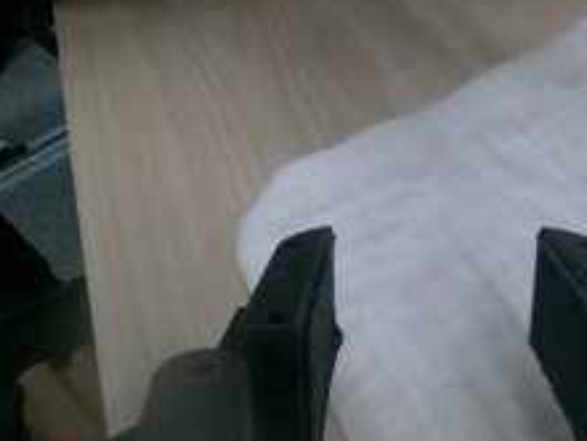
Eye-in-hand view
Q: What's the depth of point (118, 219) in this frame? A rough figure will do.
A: The depth is 20 centimetres.
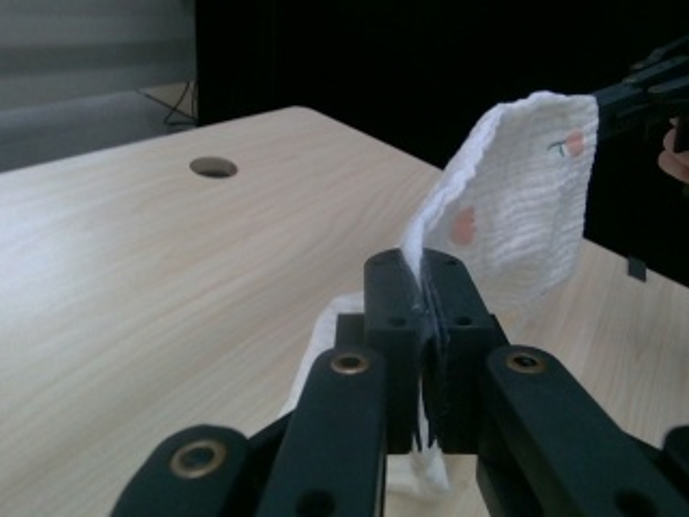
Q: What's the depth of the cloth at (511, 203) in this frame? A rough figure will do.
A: The depth is 16 centimetres.
